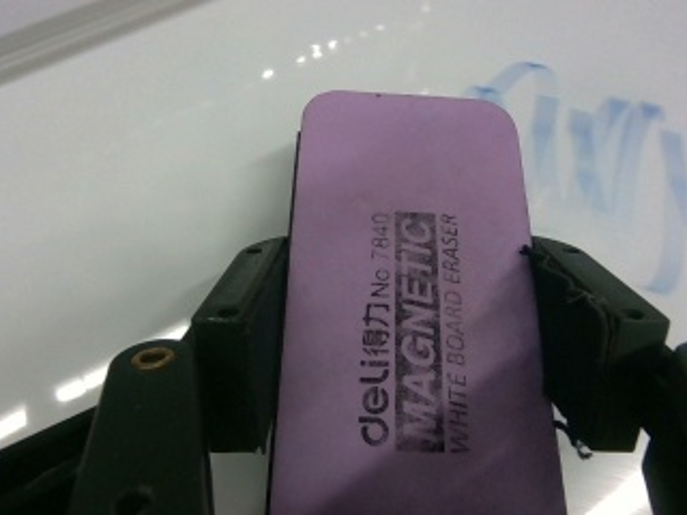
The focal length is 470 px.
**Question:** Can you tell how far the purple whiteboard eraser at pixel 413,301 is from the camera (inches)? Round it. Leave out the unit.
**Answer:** 3

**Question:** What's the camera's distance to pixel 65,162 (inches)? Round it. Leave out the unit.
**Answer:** 5

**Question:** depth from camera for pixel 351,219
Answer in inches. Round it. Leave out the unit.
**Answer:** 4

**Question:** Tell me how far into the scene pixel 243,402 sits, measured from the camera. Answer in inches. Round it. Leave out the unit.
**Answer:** 3

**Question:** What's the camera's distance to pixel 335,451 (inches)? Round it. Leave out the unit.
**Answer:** 3

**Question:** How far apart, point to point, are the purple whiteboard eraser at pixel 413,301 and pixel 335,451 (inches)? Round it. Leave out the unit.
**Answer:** 1

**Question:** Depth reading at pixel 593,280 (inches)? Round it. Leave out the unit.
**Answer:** 3

